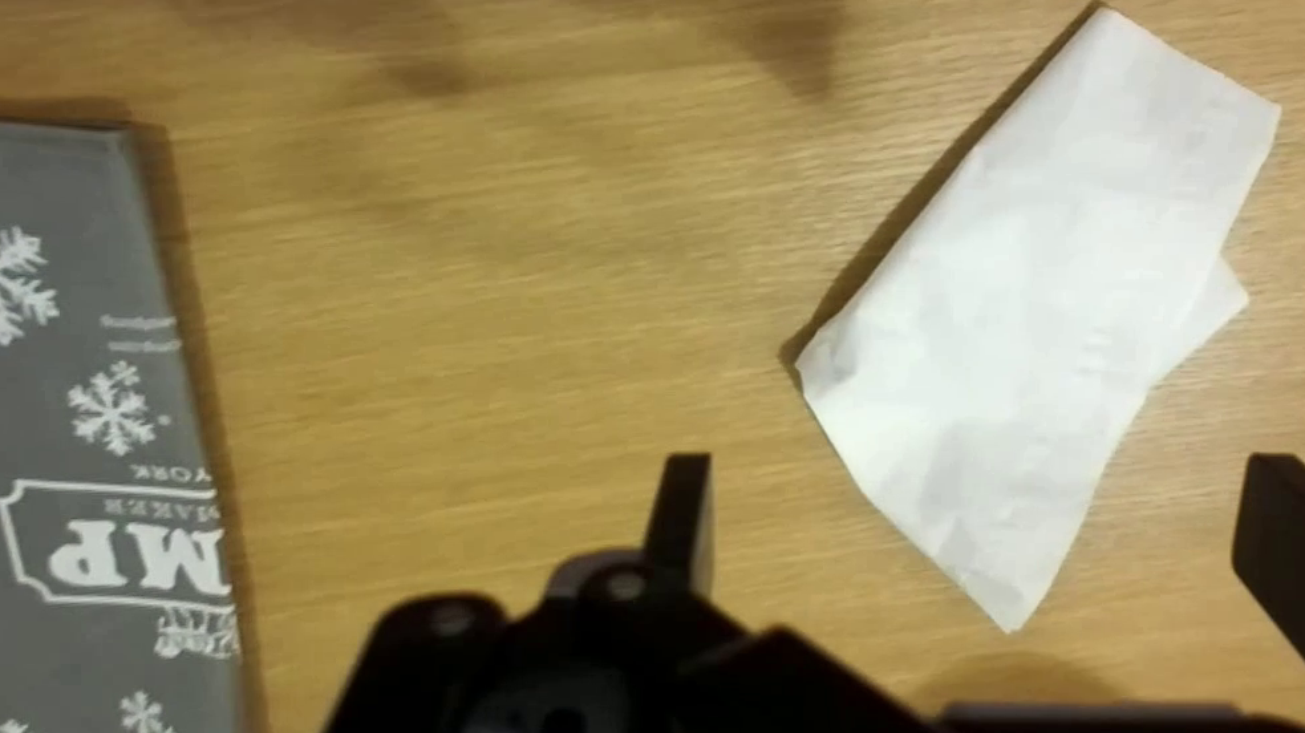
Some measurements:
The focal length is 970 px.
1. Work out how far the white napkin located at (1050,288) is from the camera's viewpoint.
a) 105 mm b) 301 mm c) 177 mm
b)
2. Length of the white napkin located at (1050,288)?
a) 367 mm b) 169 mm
b)
